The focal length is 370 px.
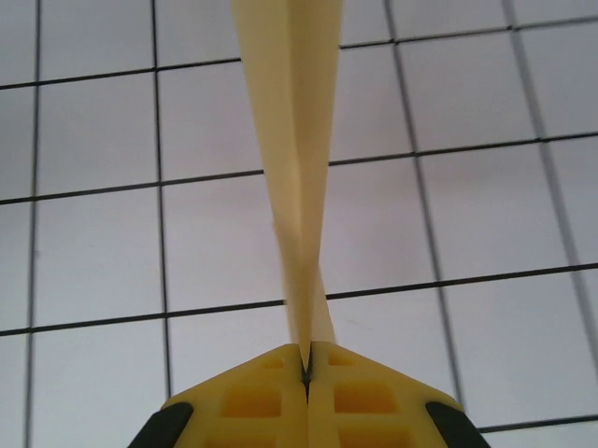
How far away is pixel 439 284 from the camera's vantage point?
0.268 m

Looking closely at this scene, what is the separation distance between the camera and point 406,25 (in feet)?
1.011

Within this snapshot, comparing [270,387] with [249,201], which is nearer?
[270,387]

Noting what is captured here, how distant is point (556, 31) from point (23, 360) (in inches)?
19.25

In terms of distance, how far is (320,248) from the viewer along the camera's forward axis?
0.258 meters

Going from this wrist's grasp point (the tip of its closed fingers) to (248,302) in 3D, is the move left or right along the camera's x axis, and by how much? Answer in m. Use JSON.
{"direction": "left", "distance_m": 0.039}

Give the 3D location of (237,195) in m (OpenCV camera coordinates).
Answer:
(-0.047, -0.025, 0.283)

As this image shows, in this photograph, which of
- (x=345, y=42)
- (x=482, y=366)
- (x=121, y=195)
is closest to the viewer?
(x=482, y=366)

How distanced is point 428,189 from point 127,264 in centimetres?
23.4

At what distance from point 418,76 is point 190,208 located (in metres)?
0.211

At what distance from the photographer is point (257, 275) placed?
27.1cm

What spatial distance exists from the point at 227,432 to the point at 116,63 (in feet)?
1.090

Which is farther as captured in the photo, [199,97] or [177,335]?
[199,97]

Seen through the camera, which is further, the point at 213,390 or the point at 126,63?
the point at 126,63

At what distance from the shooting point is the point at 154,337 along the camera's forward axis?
0.264 meters

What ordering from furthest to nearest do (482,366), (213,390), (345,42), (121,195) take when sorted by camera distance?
(345,42) > (121,195) > (482,366) > (213,390)

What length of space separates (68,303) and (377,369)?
271 millimetres

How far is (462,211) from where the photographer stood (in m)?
0.277

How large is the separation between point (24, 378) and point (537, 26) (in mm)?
487

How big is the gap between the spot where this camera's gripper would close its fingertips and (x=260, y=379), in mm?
24

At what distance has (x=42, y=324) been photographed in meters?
0.267

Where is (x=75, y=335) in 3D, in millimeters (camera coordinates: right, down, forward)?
(-162, 78, 265)

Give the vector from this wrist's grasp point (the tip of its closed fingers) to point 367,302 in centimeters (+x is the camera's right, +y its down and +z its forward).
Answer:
(4.8, 2.0, 17.3)

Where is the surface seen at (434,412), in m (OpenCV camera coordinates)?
(0.022, 0.030, 0.060)

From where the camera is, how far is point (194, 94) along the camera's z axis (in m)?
0.299

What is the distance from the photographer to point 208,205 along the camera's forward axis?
0.924ft

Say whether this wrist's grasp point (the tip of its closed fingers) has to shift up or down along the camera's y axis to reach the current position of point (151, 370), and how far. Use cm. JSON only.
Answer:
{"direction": "down", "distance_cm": 6.6}
